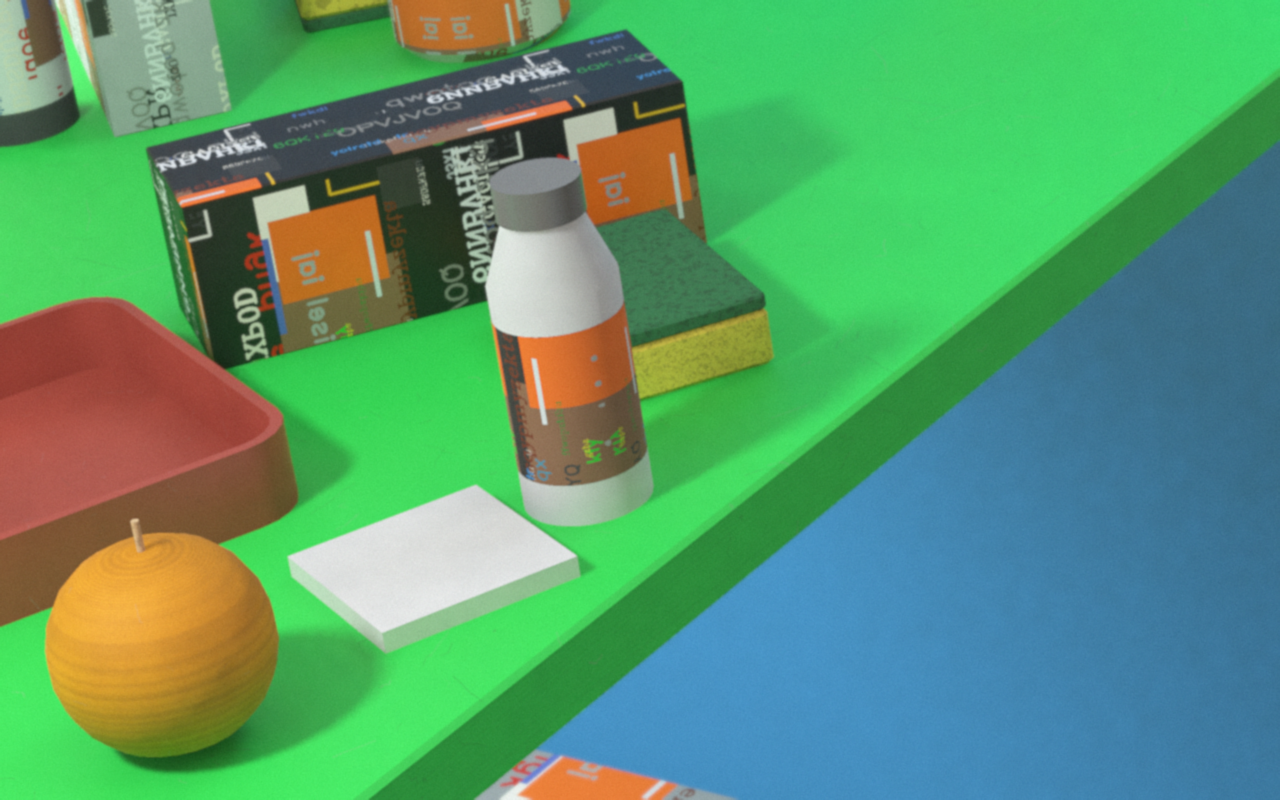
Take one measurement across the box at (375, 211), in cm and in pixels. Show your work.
True span ≈ 20.2 cm
Endpoints: (170, 262), (690, 134)
Span in pixels = √((690 - 170)² + (262 - 134)²) = 536 px
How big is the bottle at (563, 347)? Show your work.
True span ≈ 12.2 cm
Endpoints: (532, 160), (593, 523)
Span in pixels = √((593 - 532)² + (523 - 160)²) = 368 px
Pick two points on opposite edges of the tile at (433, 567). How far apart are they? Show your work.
True span ≈ 7.3 cm
Endpoints: (330, 607), (537, 528)
Span in pixels = √((537 - 330)² + (607 - 528)²) = 222 px
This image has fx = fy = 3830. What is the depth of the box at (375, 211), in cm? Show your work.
Distance = focal length · true span / span in pixels = 3830 · 20.2 / 536 = 144.3 cm
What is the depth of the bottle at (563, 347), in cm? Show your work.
Distance = focal length · true span / span in pixels = 3830 · 12.2 / 368 = 127.0 cm
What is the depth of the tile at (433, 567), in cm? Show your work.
Distance = focal length · true span / span in pixels = 3830 · 7.3 / 222 = 125.9 cm
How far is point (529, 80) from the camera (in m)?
1.46
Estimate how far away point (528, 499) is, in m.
1.28
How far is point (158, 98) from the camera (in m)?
1.67
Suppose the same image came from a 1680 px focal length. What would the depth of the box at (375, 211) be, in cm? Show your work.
Distance = focal length · true span / span in pixels = 1680 · 20.2 / 536 = 63.3 cm
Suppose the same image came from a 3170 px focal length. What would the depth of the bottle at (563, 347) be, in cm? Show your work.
Distance = focal length · true span / span in pixels = 3170 · 12.2 / 368 = 105.1 cm
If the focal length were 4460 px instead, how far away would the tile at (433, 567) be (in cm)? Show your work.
Distance = focal length · true span / span in pixels = 4460 · 7.3 / 222 = 146.7 cm
